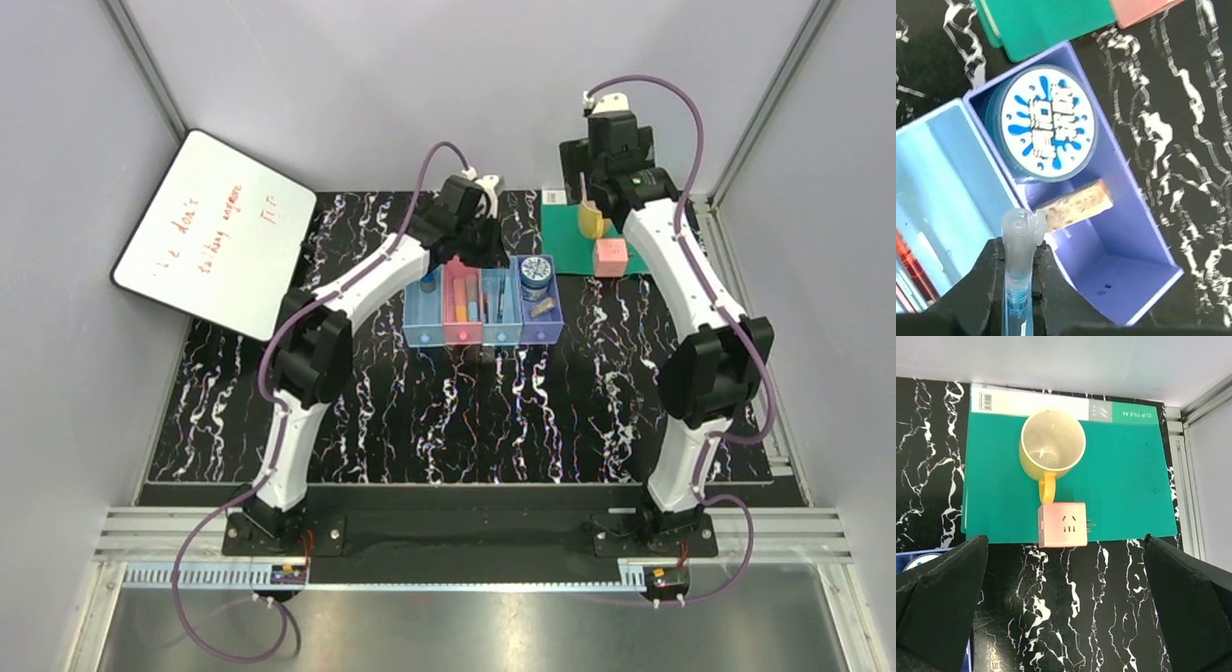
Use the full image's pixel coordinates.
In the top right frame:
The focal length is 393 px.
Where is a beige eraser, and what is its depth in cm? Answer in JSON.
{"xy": [1078, 203], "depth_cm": 26.8}
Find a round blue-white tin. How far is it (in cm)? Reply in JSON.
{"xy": [1040, 132], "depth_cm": 21.4}
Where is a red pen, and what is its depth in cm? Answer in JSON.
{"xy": [905, 258], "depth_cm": 24.9}
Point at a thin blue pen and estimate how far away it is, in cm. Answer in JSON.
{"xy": [1018, 248], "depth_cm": 13.4}
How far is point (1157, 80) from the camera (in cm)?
34.1
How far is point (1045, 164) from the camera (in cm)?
21.5
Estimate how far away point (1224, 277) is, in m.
0.387
